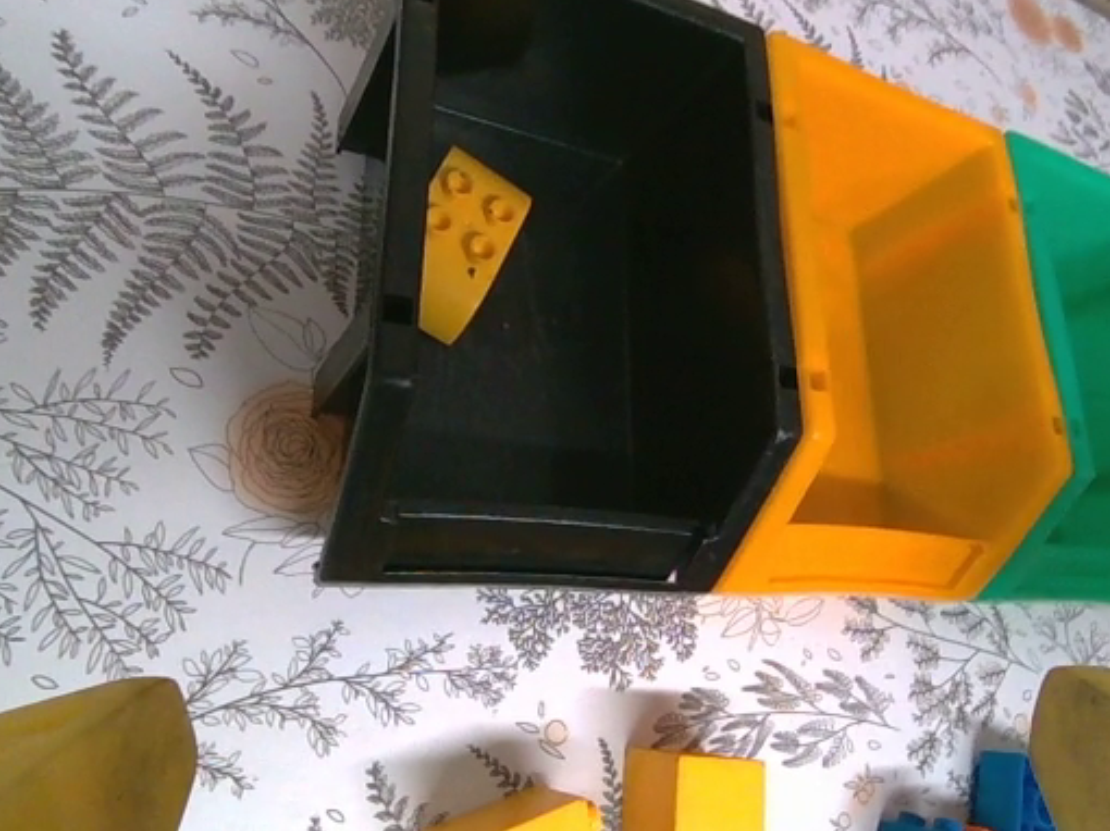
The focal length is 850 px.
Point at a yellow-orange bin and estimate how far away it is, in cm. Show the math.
Pixel: (932, 453)
Endpoints: (887, 593), (933, 106)
Span in the image = sqrt((933 - 887)^2 + (593 - 106)^2) = 489 px
Actual span: about 17.9 cm
Depth = focal length * actual span / span in the image = 850 * 17.9 / 489 = 31.1 cm
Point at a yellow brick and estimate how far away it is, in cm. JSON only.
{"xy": [697, 808], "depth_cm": 24.3}
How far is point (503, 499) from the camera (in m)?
0.271
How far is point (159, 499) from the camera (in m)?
0.226
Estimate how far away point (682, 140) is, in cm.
29.7
